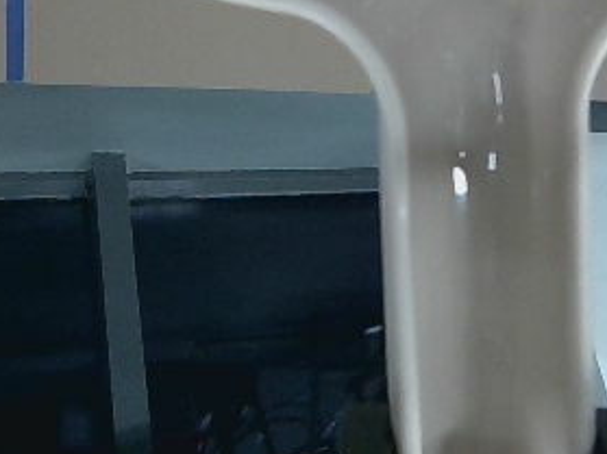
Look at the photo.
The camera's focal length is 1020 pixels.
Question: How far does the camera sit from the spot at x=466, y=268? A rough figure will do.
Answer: 148mm.

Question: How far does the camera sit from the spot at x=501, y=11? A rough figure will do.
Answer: 151mm.

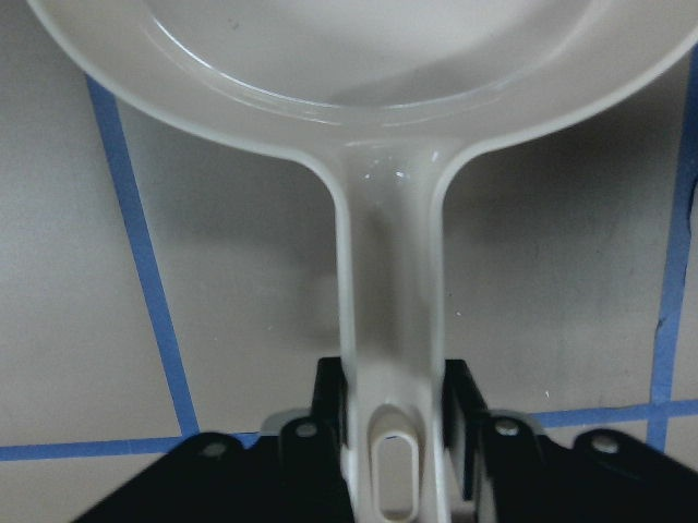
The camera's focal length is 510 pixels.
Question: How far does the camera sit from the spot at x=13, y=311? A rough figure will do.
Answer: 241mm.

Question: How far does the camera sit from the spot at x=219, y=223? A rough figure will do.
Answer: 224mm.

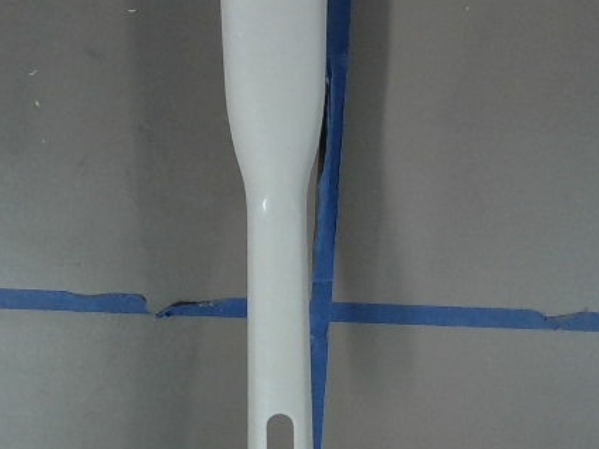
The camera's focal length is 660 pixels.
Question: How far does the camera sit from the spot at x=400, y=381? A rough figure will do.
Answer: 323mm.

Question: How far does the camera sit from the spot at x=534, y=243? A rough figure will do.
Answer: 318mm.

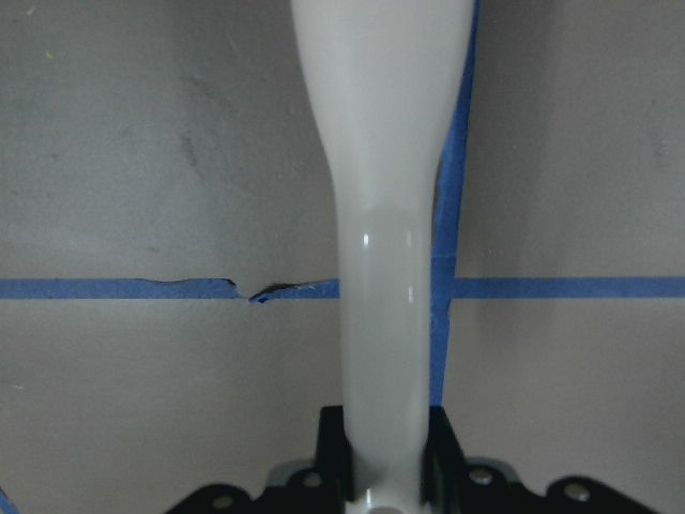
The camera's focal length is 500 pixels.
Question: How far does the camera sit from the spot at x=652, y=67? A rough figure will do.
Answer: 157mm.

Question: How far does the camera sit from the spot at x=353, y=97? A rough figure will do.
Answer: 118mm.

